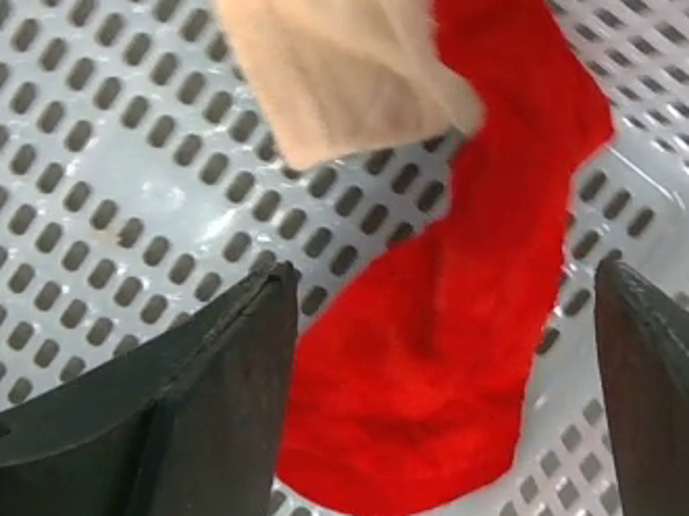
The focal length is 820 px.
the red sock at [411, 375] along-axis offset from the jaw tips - 19 mm
